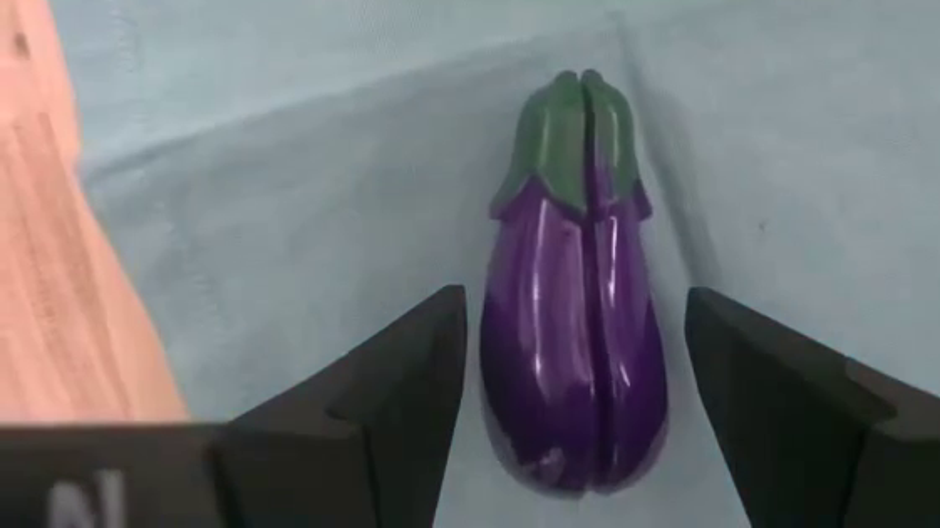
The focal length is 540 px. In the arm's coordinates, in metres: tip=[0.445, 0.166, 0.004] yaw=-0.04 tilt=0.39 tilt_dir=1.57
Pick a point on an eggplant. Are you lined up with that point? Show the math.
Eggplant: pixel (572, 294)
Going straight down, the gripper lands at: (588, 316)
Error right in the picture: about -0.004 m
Error up in the picture: about 0.006 m
Picture right, in the arm's axes = (cos(yaw), sin(yaw)) = (cos(-0.04), sin(-0.04)) = (0.999, -0.040)
Picture up, in the arm's axes = (-sin(yaw), cos(yaw)) = (0.040, 0.999)
Move = error right * picture right + error up * picture up = -0.004 * (0.999, -0.040) + 0.006 * (0.040, 0.999) = (-0.004, 0.006) m
Target = tip + move = (0.445, 0.166) + (-0.004, 0.006) = (0.441, 0.172) m
Distance to move = sqrt((-0.004)^2 + 0.006^2) = 0.007 m
Lined up (within 0.02 m)? 0.007 < 0.02, so yes
